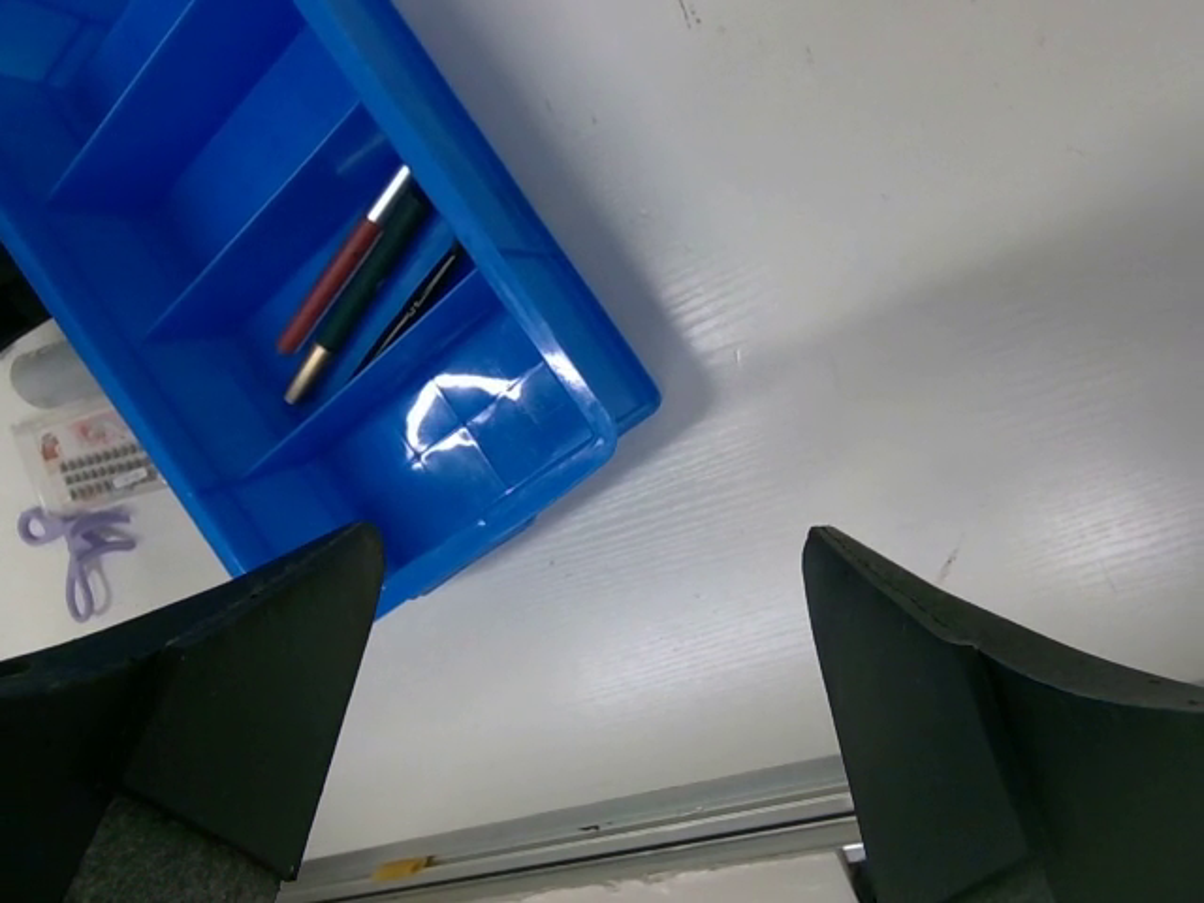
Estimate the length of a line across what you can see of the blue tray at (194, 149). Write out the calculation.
Real size ≈ 20.5 cm
Edges: (99, 377), (468, 120)
Size in the image = √((468 - 99)² + (377 - 120)²) = 450 px
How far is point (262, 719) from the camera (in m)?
0.10
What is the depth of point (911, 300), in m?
0.30
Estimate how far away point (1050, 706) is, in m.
0.06
